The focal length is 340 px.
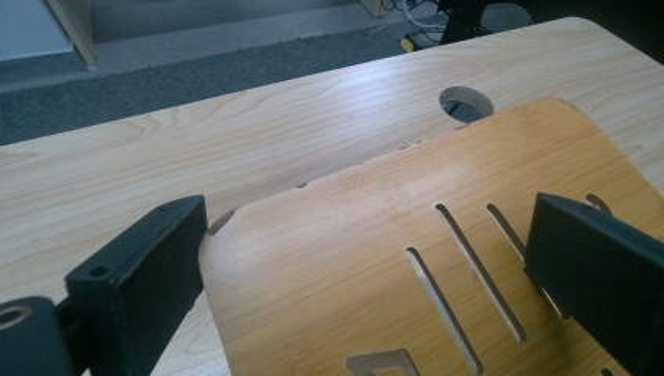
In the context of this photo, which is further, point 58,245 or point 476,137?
point 58,245

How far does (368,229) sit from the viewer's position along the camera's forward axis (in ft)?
0.284

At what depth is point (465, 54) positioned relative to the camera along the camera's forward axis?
1.146 feet

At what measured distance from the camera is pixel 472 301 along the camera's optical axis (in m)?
0.082

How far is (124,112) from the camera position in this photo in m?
1.070

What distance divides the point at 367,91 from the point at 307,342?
262 mm

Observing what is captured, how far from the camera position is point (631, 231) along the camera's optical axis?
0.064 metres

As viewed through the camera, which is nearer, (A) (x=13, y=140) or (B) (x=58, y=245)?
(B) (x=58, y=245)

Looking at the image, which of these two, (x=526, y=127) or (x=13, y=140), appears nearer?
(x=526, y=127)

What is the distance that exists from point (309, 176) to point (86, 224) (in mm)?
146

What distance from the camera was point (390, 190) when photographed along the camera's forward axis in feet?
0.301

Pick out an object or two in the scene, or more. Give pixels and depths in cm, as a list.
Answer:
- matt pale wooden table (155, 165): 24.2 cm

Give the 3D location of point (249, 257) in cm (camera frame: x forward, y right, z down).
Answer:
(8.1, -2.0, 1.7)

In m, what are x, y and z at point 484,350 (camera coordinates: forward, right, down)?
(0.078, 0.035, 0.038)

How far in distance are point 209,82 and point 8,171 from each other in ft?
3.378

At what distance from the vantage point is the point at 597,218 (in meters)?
0.069

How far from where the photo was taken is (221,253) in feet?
0.265

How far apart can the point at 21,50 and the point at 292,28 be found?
90.8 centimetres
